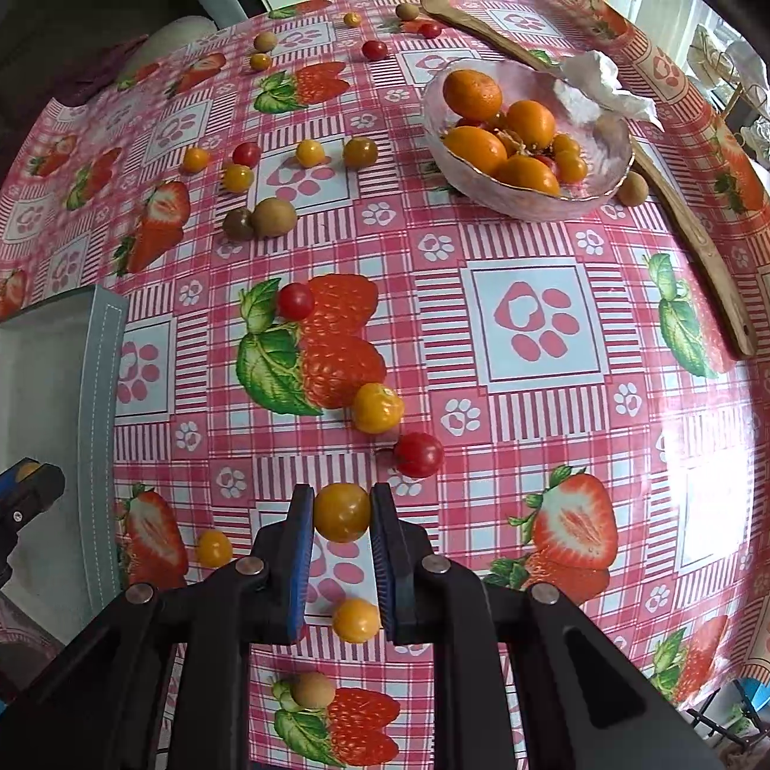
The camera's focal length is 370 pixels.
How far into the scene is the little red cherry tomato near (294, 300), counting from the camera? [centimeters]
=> approximately 18.4 centimeters
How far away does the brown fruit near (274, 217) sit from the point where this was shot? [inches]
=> approximately 7.5 inches
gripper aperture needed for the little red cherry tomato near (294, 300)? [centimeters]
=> approximately 2.0 centimeters
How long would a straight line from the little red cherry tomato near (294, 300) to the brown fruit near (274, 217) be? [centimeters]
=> approximately 5.7 centimeters
